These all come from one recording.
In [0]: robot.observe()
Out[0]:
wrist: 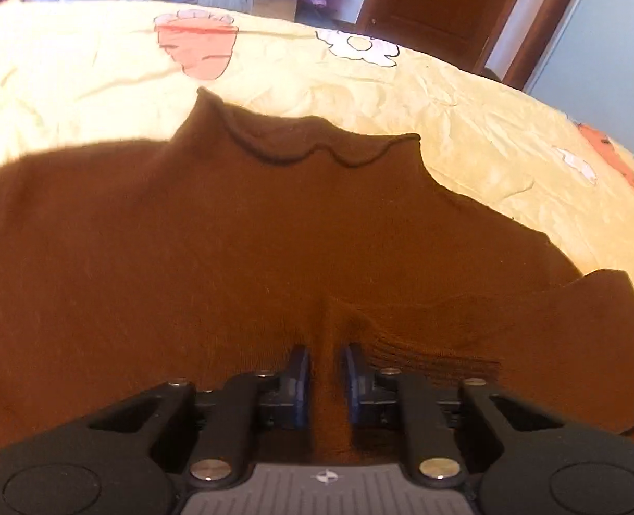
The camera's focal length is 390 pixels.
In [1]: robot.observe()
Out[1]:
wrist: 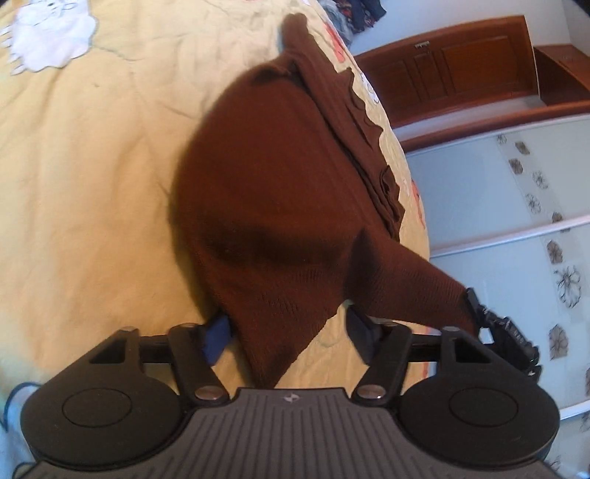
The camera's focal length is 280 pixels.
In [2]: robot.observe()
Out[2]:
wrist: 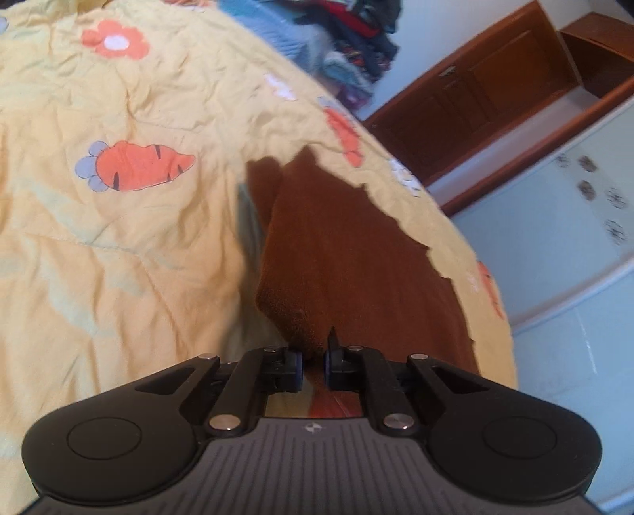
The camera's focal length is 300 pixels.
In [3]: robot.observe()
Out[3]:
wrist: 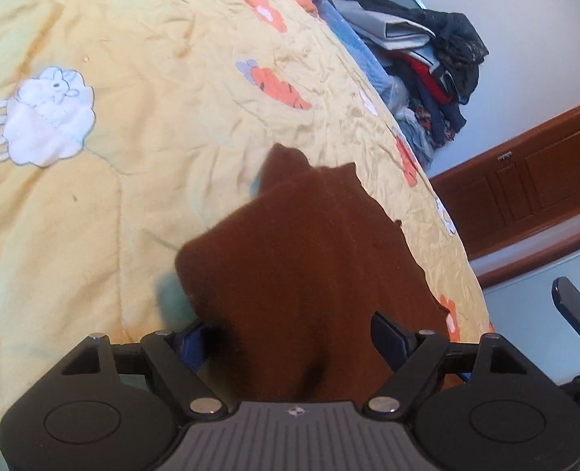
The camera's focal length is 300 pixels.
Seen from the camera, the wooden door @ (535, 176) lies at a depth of 1864 millimetres.
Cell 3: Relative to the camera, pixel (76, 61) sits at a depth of 131 millimetres.
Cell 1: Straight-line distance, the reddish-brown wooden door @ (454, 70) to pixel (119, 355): 2869 millimetres.
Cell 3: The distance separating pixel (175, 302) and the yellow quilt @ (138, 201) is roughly 55 millimetres.
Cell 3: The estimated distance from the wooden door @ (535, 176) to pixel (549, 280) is 1271 millimetres.
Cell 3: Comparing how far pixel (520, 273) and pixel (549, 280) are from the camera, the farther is pixel (520, 273).
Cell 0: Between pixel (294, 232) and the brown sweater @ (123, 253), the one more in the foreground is the brown sweater @ (123, 253).
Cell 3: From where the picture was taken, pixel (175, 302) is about 138 millimetres away.
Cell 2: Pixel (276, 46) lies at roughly 593 millimetres from the camera.
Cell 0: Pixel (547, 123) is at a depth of 431 millimetres.
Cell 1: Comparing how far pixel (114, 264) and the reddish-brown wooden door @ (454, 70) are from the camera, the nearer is pixel (114, 264).
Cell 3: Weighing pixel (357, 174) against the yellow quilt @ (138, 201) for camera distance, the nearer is the yellow quilt @ (138, 201).
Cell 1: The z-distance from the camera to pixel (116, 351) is 76 millimetres.
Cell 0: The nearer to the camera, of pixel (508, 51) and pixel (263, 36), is pixel (263, 36).
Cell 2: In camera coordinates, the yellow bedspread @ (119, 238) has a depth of 155 millimetres.
